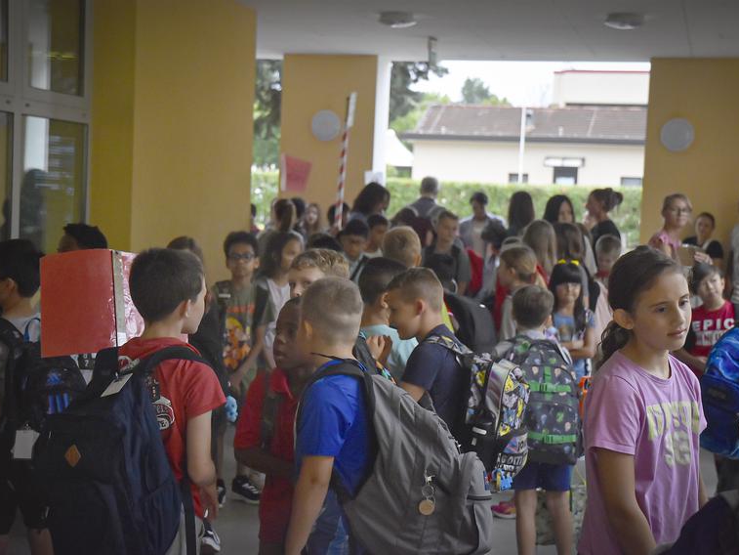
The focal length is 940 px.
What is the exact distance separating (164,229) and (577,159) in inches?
1576

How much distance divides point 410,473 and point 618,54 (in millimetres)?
13115

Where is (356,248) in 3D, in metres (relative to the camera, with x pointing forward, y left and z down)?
(7.30, 0.10, -0.22)

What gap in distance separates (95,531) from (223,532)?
2.92 meters

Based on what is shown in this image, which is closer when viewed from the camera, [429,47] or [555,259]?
[555,259]

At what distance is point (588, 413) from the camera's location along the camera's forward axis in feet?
9.26

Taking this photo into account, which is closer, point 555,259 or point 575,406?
point 575,406

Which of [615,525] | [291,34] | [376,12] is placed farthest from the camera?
[291,34]

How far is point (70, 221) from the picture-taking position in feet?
27.3

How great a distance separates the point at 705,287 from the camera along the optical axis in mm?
5949

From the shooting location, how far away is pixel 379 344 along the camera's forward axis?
13.1 ft

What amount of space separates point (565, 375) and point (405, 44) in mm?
10579

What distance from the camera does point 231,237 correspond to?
638cm

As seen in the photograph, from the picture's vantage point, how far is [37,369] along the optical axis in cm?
362

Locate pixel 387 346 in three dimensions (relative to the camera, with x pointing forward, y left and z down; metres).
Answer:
(4.03, -0.08, 0.29)

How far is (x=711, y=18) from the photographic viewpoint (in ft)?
36.6

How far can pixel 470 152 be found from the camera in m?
48.4

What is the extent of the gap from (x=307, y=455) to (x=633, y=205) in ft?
98.9

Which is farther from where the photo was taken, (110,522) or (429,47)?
(429,47)

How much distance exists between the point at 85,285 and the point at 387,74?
1363 centimetres

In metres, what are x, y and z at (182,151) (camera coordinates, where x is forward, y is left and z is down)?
(9.55, 1.90, -1.27)

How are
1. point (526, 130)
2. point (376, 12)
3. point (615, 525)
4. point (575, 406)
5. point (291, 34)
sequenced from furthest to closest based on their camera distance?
point (526, 130) > point (291, 34) > point (376, 12) > point (575, 406) > point (615, 525)

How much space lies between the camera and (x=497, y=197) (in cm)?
3408
